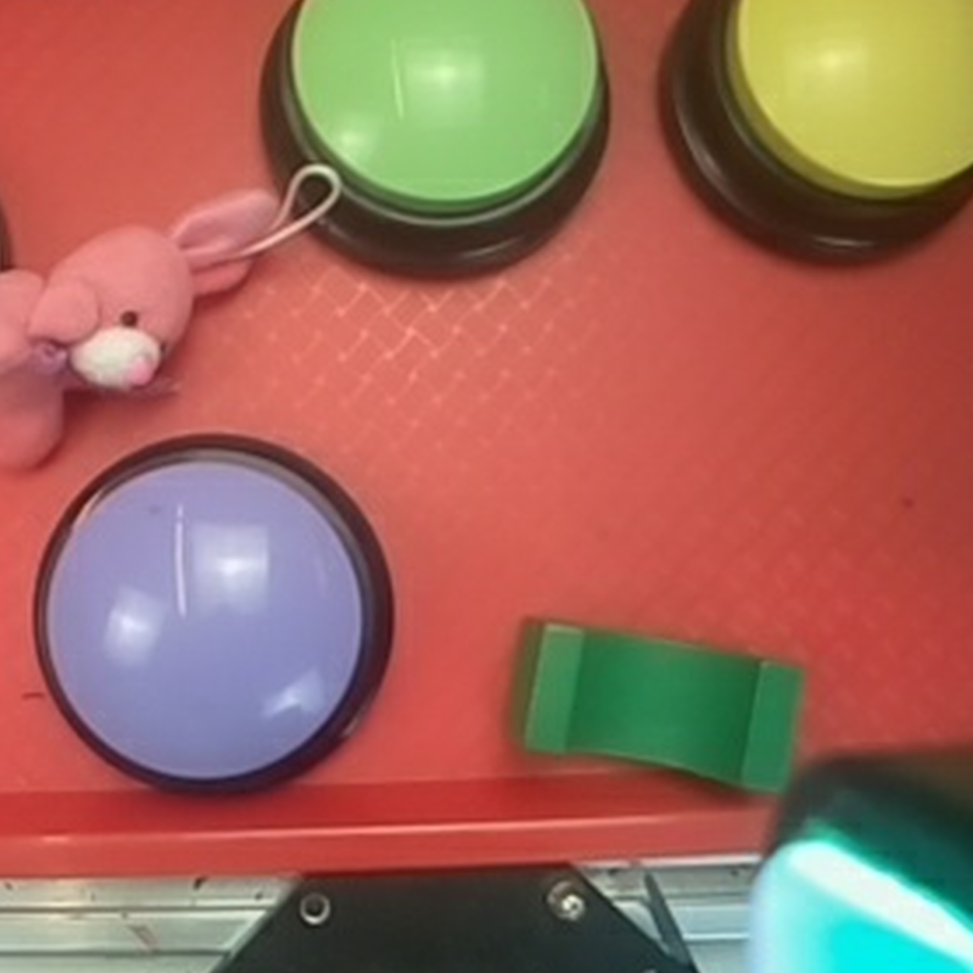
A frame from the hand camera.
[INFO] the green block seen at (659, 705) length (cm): 7
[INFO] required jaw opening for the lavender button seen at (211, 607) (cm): 8
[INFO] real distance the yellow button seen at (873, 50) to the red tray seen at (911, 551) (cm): 12
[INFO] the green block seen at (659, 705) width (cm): 3
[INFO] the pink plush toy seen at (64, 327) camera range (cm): 26
